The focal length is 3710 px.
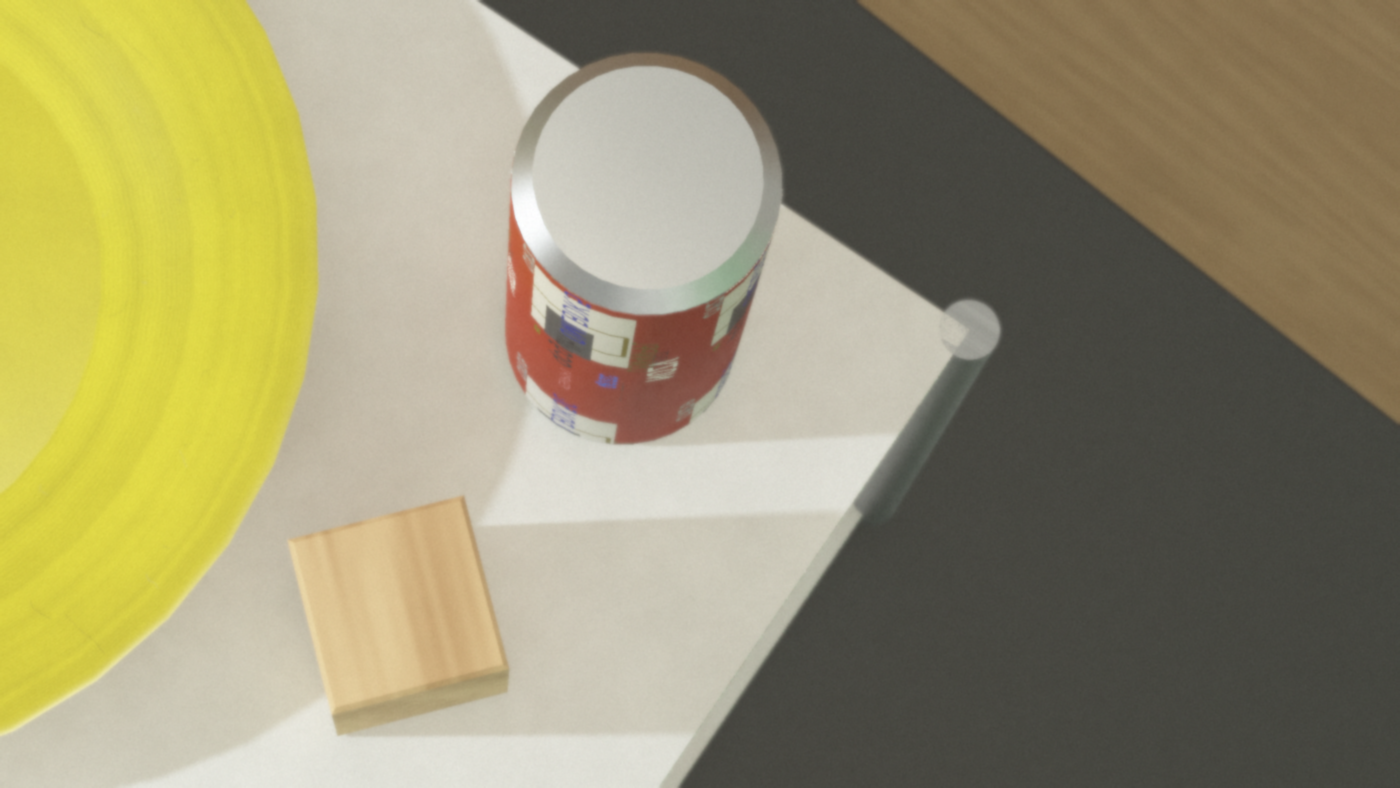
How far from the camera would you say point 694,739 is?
1034 mm

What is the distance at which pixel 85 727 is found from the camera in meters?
0.823

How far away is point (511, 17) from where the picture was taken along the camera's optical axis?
42.80 inches

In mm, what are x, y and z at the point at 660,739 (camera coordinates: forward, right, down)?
(830, -9, 77)

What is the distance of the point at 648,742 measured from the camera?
830mm

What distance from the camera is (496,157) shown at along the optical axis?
0.857m

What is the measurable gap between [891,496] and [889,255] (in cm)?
9.2

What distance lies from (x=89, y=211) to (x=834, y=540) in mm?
283

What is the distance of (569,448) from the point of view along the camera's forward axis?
843mm

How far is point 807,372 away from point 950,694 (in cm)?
22.6

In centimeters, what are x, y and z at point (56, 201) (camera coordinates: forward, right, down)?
(84.4, -14.7, -4.4)

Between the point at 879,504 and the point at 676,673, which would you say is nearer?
the point at 676,673

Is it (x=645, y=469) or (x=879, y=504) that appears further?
(x=879, y=504)

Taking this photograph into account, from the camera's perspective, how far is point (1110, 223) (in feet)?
3.559

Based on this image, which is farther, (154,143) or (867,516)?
(867,516)

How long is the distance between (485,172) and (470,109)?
0.016 metres

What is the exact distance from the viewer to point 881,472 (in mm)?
994
